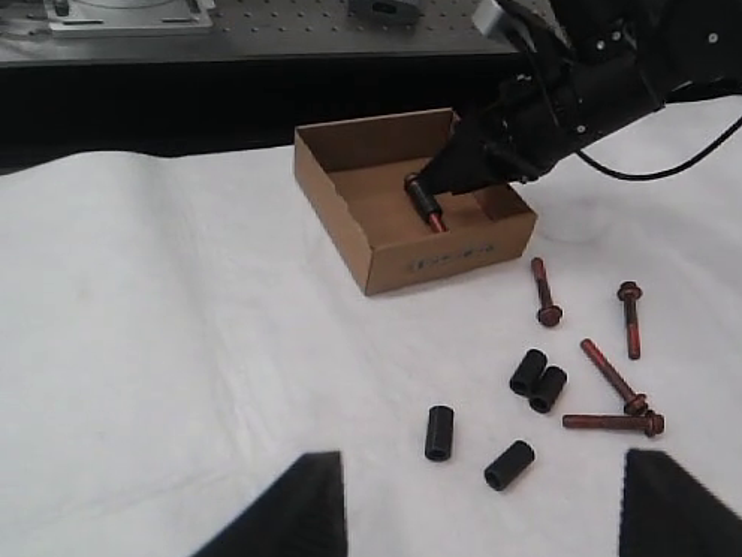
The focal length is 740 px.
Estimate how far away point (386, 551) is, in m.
0.453
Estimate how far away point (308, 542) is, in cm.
9.6
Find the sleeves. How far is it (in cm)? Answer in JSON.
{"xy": [440, 434], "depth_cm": 49.7}
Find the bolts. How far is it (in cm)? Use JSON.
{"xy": [635, 318], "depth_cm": 62.3}
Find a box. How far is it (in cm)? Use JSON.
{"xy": [431, 256], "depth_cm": 58.4}
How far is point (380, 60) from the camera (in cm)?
71.2
